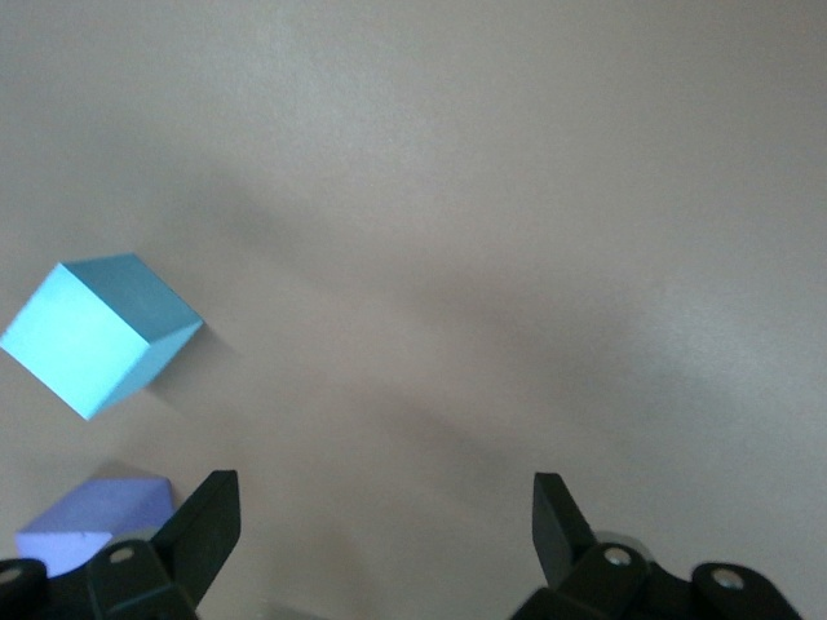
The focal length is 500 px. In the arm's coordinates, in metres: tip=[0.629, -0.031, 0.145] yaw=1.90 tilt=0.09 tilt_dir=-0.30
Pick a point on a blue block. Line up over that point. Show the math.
Blue block: pixel (101, 326)
Spot straight below the gripper: (414, 376)
Error right in the image ≈ -0.155 m
Error up in the image ≈ 0.044 m
Image right, in the arm's axes = (cos(yaw), sin(yaw)) = (cos(1.90), sin(1.90)) = (-0.323, 0.946)
Image up, in the arm's axes = (-sin(yaw), cos(yaw)) = (-0.946, -0.323)
Move = error right * image right + error up * image up = -0.155 * (-0.323, 0.946) + 0.044 * (-0.946, -0.323) = (0.008, -0.161) m
Target = tip + move = (0.629, -0.031) + (0.008, -0.161) = (0.637, -0.192) m
Distance to move = sqrt(0.008^2 + (-0.161)^2) = 0.161 m
Lined up before moving (within 0.02 m)? 0.161 >= 0.02, so no
